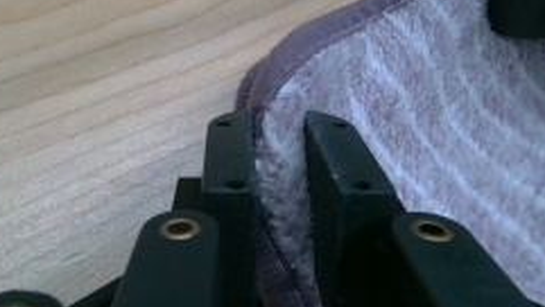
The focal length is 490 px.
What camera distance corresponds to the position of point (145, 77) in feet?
0.44

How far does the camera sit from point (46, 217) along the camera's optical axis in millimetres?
107

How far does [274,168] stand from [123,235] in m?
0.04

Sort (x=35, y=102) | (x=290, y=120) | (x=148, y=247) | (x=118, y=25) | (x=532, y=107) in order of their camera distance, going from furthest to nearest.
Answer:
(x=532, y=107) → (x=118, y=25) → (x=35, y=102) → (x=290, y=120) → (x=148, y=247)

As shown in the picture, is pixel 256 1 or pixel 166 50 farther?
pixel 256 1

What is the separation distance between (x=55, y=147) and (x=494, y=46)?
0.438 feet

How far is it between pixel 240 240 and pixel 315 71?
0.04 m

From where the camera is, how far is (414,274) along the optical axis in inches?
2.46

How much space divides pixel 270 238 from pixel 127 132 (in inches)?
2.19

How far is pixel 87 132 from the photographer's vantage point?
0.397 feet

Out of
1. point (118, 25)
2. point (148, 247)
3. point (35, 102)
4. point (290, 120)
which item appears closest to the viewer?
point (148, 247)

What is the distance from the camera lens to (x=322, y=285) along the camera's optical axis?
0.08m

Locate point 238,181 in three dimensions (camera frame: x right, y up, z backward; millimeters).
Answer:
(-5, -4, -76)

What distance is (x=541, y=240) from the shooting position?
0.13m

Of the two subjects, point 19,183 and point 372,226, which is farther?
point 19,183

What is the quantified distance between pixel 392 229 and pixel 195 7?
4.36 inches

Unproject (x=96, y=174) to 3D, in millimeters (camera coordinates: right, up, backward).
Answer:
(-43, -5, -116)

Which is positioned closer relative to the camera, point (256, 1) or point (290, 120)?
point (290, 120)

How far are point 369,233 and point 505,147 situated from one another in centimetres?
9.1

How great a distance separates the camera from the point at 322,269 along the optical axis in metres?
0.08

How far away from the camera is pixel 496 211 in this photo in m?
0.13

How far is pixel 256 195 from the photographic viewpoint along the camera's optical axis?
0.08 meters

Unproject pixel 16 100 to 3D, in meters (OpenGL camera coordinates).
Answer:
(-0.065, 0.014, -0.119)
